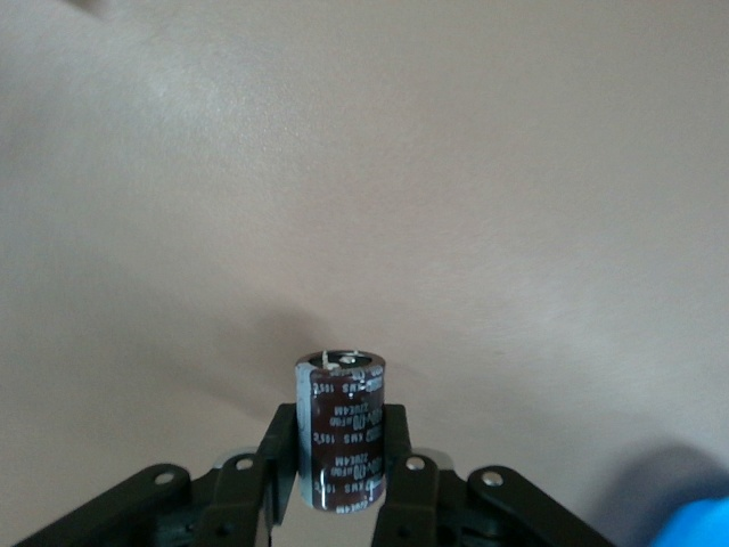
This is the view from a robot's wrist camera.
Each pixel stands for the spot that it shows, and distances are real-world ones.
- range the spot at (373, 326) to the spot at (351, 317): 10 millimetres
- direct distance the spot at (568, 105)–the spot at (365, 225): 102 millimetres
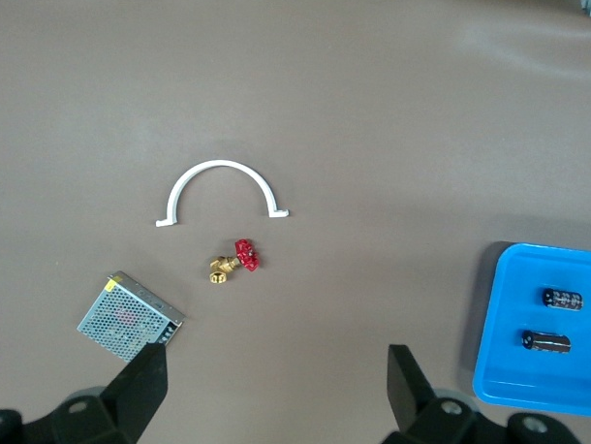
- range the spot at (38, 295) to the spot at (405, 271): 593 millimetres
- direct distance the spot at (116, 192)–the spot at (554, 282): 714 millimetres
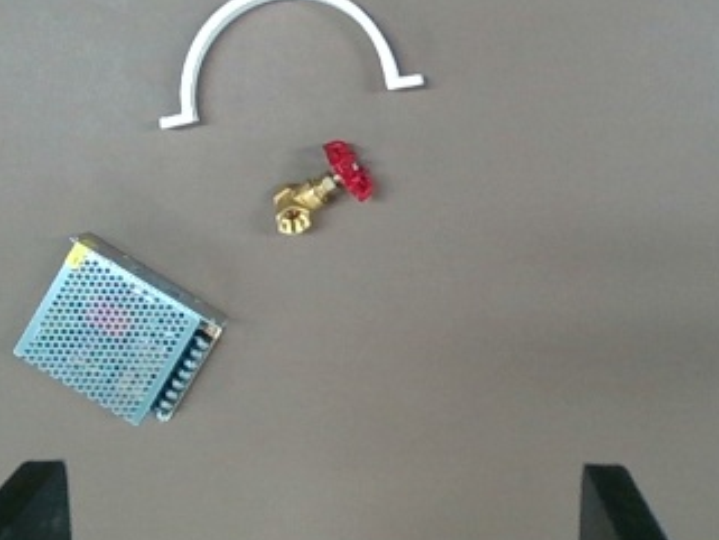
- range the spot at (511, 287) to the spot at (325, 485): 215 millimetres
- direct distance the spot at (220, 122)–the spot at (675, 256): 369 millimetres
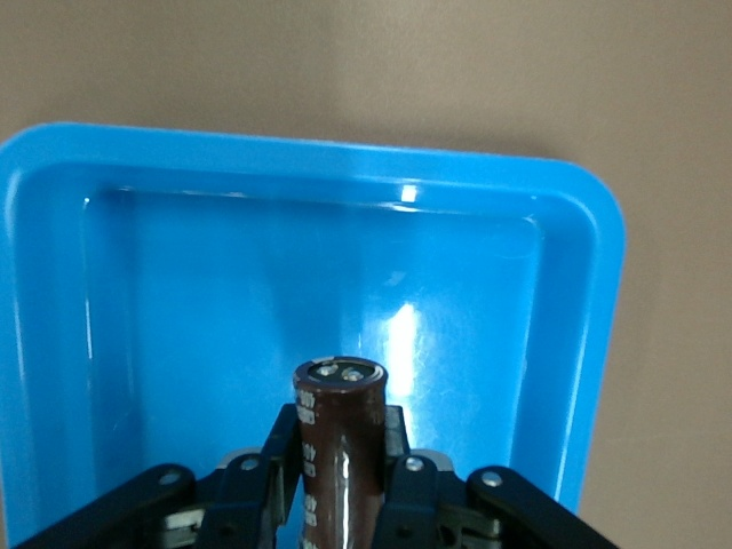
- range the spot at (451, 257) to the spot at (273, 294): 87 millimetres
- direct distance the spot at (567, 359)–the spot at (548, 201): 74 millimetres
